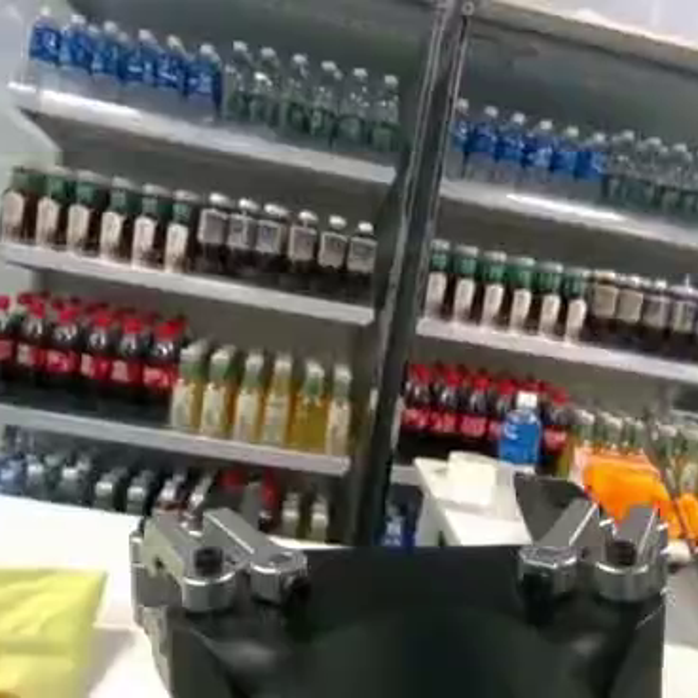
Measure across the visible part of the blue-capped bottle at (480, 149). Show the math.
Actual size ≈ 17.3 cm
Opposite edges: (477, 179), (486, 107)
Apparent size = √((486 - 477)² + (179 - 107)²) = 73 px
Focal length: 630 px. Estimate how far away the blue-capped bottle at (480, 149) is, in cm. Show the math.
Depth = focal length · actual size / apparent size = 630 · 17.3 / 73 = 149.3 cm
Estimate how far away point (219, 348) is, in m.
1.556
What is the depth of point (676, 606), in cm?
76.2
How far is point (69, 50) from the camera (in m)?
1.414
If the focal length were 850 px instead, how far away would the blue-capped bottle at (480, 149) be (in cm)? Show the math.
Depth = focal length · actual size / apparent size = 850 · 17.3 / 73 = 201.4 cm
